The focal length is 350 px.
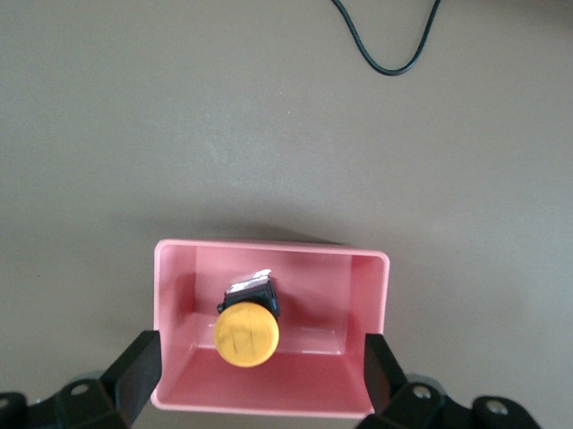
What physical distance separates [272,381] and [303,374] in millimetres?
26

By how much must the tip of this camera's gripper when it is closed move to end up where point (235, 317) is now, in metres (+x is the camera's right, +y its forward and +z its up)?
(-0.020, 0.040, 0.000)

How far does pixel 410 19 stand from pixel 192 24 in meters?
0.172

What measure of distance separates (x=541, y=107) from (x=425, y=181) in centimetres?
11.2

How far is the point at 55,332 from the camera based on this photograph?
0.282 m

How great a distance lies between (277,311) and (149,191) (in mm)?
138

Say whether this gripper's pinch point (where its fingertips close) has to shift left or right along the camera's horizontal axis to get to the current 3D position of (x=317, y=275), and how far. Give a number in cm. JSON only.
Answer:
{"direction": "right", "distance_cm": 3.4}

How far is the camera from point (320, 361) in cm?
28.0

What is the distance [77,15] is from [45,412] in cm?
28.5

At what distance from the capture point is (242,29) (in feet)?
0.887

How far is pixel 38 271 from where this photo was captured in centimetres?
27.9

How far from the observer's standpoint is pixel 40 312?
281 mm

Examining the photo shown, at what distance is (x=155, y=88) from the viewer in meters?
0.272

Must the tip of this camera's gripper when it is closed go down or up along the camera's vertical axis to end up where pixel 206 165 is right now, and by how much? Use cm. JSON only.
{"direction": "up", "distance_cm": 10.0}

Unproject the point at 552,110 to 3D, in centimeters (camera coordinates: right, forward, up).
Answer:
(21.5, 28.0, 8.6)

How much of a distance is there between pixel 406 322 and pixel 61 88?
1.107ft

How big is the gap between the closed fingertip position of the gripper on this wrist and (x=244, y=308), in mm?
45

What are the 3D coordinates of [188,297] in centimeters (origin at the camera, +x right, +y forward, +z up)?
(-7.8, 26.7, -6.3)

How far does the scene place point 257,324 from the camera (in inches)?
8.03

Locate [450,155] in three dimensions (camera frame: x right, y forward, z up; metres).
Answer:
(0.132, 0.281, 0.050)

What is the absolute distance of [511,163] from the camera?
11.11 inches

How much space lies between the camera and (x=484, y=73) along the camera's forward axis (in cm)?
27.7
